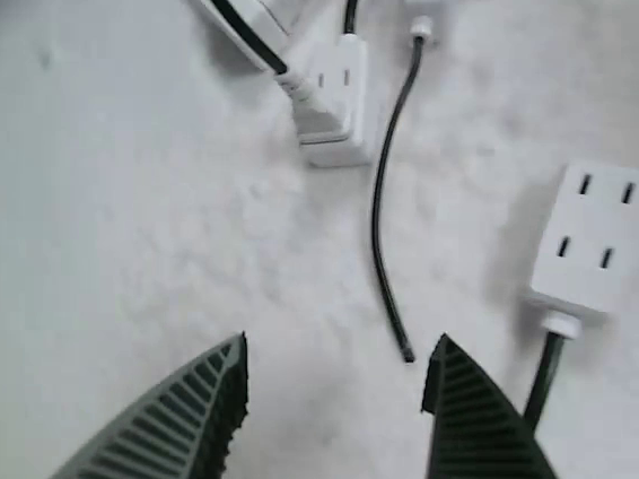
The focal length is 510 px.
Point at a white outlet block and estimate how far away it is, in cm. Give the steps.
Pixel: (587, 257)
Opposite edges: (573, 314), (610, 165)
Size in pixels = √((610 - 573)² + (314 - 165)²) = 154 px
Actual size ≈ 4.9 cm
Distance from the camera = focal length · actual size / size in pixels = 510 · 4.9 / 154 = 16.2 cm
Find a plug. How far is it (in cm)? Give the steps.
Pixel: (341, 144)
Opposite edges: (326, 48), (343, 166)
Size in pixels = √((343 - 326)² + (166 - 48)²) = 119 px
Actual size ≈ 5.1 cm
Distance from the camera = focal length · actual size / size in pixels = 510 · 5.1 / 119 = 21.9 cm
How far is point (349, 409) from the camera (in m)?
0.21
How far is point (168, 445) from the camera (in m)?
0.09
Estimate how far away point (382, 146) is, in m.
0.22
